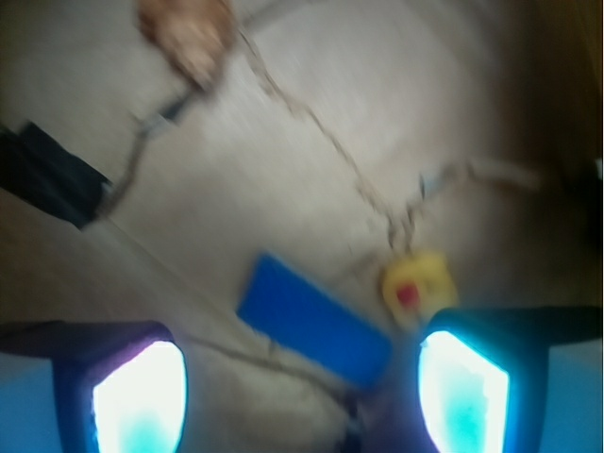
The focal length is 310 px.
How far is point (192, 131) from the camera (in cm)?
12.9
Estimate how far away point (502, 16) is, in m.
0.12
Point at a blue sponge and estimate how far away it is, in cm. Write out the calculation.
Pixel: (313, 319)
Opposite edges: (298, 351), (330, 299)
Span in the image = √((330 − 298)² + (351 − 299)²) = 61 px
Actual span ≈ 2.6 cm
Distance from the camera = focal length × actual span ÷ span in the image = 310 × 2.6 ÷ 61 = 13.2 cm
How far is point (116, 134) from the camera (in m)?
0.12
